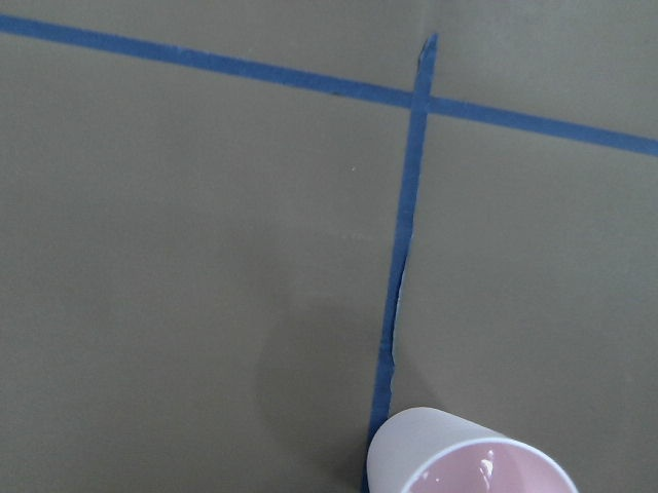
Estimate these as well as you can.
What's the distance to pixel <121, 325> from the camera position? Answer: 242 mm
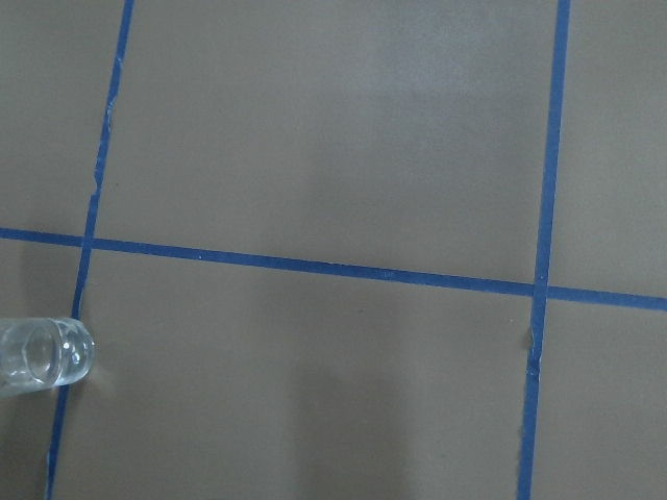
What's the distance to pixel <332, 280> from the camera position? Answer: 410 mm
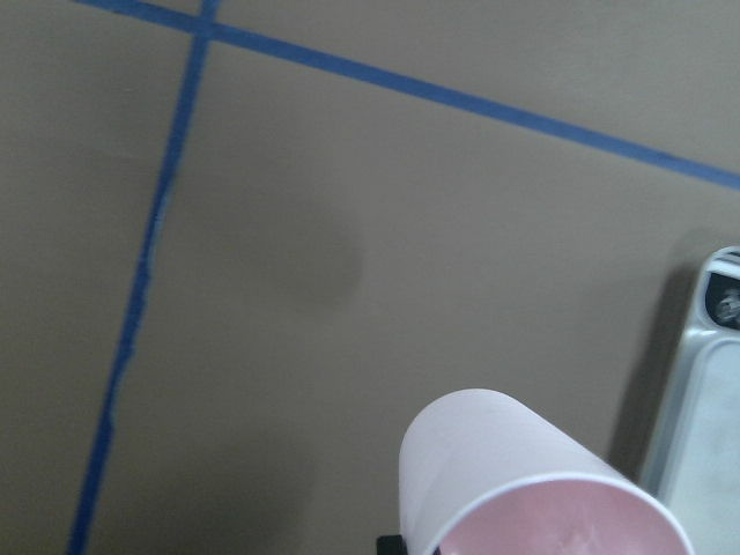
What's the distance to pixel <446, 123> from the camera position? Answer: 330 mm
